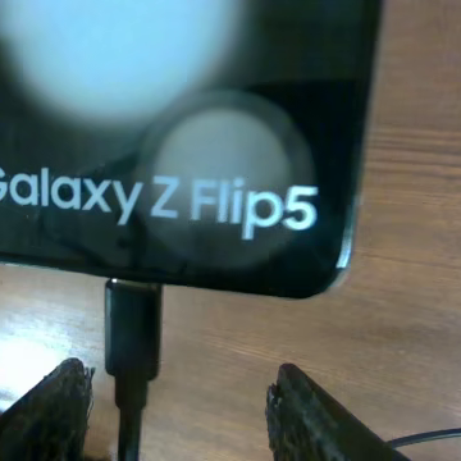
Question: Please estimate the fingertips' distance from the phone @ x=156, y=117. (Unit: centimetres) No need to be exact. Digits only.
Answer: 6

